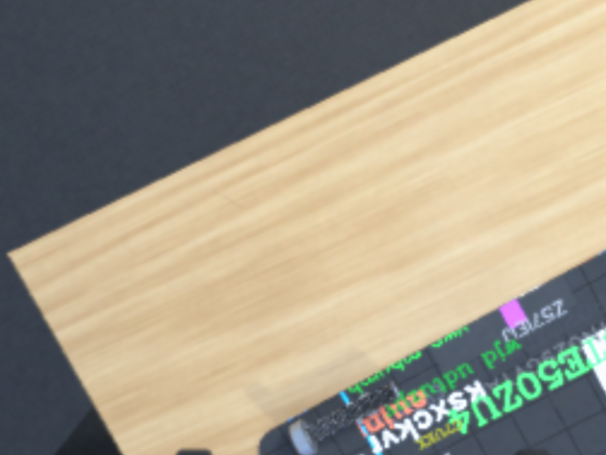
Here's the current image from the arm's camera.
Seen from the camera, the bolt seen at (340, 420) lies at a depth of 26.2cm.
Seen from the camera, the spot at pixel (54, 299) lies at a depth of 26.7cm.
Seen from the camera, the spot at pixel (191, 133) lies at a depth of 101.6cm.
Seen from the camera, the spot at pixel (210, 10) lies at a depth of 98.5cm.
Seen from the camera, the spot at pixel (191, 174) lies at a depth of 25.8cm.
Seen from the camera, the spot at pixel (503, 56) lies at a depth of 24.7cm.
